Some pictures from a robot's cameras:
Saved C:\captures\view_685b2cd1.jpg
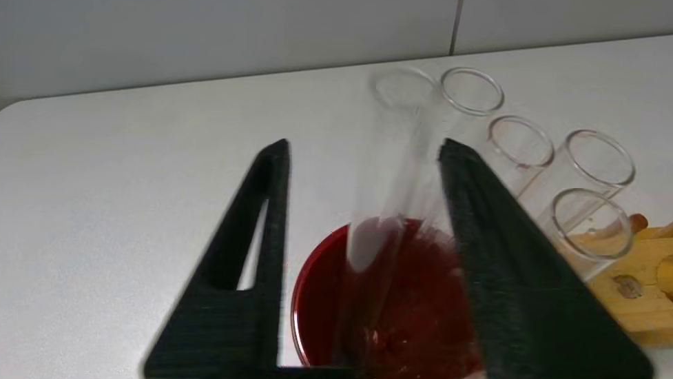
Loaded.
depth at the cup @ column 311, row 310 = 7.8 inches
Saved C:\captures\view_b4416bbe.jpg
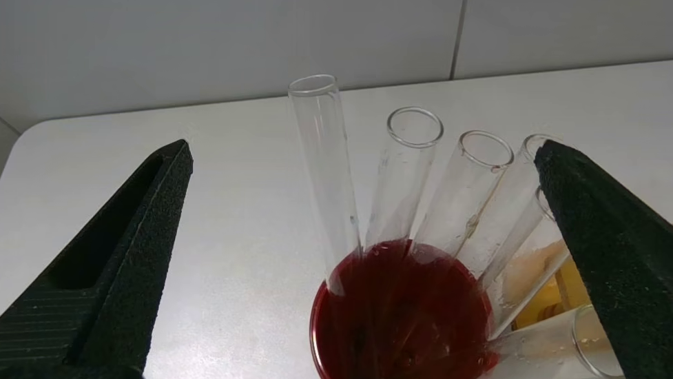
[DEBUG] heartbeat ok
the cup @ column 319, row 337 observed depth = 8.2 inches
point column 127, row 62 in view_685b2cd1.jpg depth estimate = 13.9 inches
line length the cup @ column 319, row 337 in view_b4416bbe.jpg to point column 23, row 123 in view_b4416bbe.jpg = 15.2 inches
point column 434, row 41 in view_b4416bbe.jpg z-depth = 13.6 inches
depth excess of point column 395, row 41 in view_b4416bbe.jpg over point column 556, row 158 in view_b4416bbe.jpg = 9.0 inches
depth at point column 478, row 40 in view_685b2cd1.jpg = 13.6 inches
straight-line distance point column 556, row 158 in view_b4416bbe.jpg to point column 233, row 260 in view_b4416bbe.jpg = 10.1 inches
